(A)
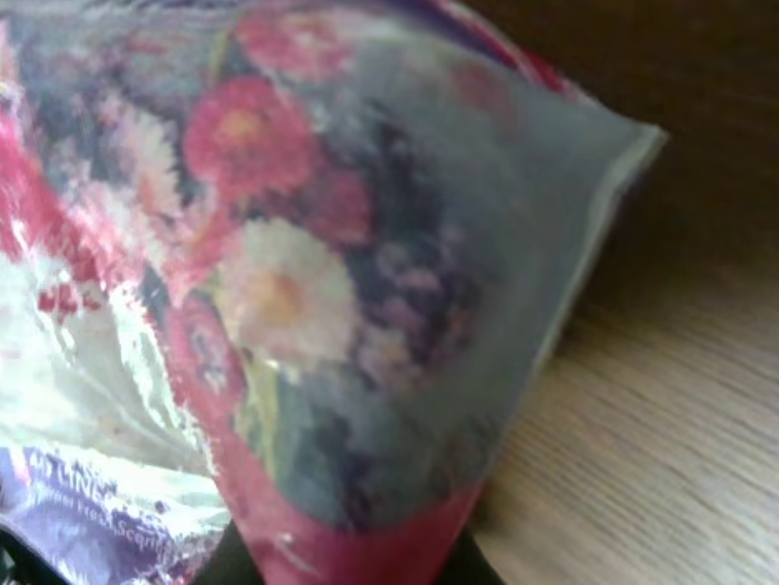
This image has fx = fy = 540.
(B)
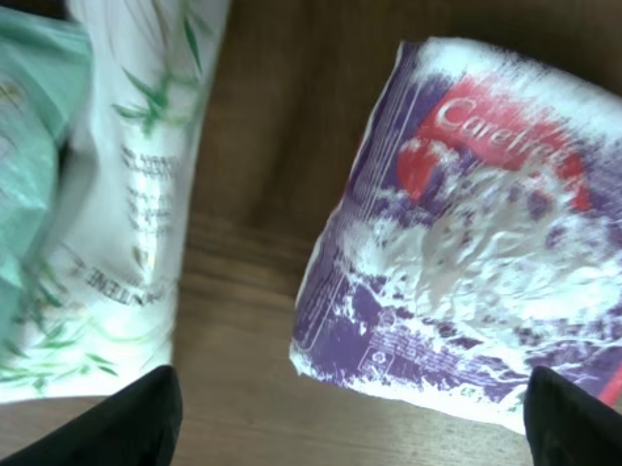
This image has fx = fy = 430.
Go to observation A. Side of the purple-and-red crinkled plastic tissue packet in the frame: left.
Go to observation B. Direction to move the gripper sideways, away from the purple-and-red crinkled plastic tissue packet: left.
